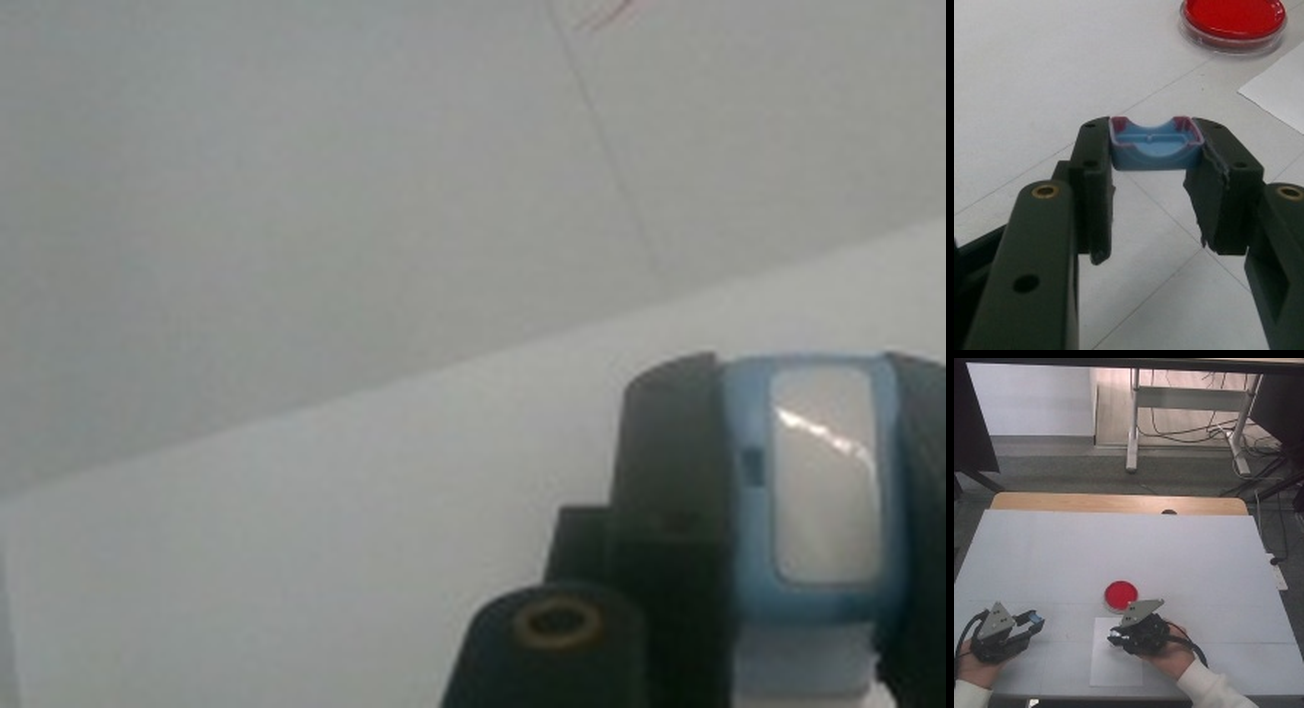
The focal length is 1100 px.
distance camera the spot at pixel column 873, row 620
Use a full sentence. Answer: Seen from the camera, the spot at pixel column 873, row 620 lies at a depth of 8.2 centimeters.
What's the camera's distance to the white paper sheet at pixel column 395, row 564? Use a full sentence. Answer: The white paper sheet at pixel column 395, row 564 appears at a camera distance of 14.0 centimeters.
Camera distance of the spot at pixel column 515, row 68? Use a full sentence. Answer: Measured from the camera, the spot at pixel column 515, row 68 is 17.9 centimeters away.
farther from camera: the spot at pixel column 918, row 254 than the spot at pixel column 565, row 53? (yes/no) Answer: No.
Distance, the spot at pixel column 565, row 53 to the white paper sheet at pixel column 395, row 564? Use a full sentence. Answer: The 3D distance between the spot at pixel column 565, row 53 and the white paper sheet at pixel column 395, row 564 comes to 8.8 centimeters.
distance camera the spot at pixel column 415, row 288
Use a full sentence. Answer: The estimated depth of the spot at pixel column 415, row 288 from the camera is 16.0 centimeters.
